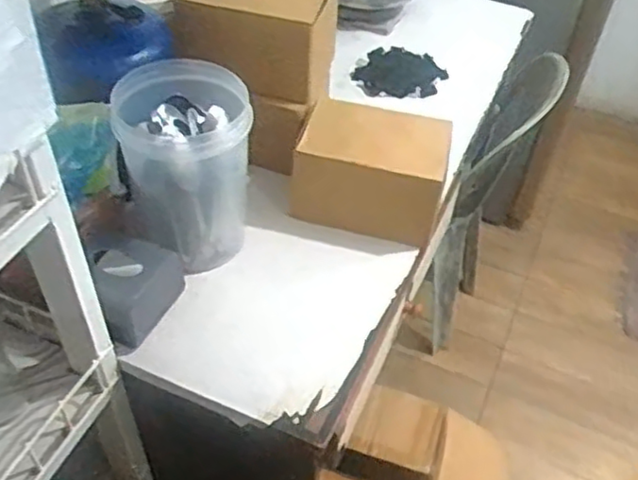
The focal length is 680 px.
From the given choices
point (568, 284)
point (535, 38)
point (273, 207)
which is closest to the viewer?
point (273, 207)

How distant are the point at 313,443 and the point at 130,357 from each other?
24.5 cm

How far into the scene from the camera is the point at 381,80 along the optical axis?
1.28 m

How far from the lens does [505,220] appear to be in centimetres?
202.7

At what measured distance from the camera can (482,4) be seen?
1402 mm

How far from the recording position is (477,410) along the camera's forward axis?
172.9cm

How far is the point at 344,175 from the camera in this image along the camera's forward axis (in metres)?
1.03

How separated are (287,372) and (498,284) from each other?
1450mm

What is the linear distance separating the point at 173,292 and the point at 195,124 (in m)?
0.21

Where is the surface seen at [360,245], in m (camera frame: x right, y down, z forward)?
(0.059, 0.007, 0.979)

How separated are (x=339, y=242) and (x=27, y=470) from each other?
48.9 cm

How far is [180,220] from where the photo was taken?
0.84m

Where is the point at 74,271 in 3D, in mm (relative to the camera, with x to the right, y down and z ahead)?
(-249, 32, 693)

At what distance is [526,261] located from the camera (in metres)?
2.16

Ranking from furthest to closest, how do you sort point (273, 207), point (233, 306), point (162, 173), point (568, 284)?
point (568, 284) > point (273, 207) > point (233, 306) > point (162, 173)

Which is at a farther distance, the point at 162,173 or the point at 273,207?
the point at 273,207

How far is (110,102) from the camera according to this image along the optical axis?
0.83m

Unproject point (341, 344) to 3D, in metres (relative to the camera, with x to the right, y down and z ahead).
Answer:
(0.028, 0.134, 0.877)

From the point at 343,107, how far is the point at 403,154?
13.4 cm

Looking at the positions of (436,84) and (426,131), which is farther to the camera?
(436,84)

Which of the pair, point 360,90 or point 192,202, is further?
point 360,90

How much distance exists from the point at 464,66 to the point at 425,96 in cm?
12.7

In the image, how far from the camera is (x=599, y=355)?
190.8 cm
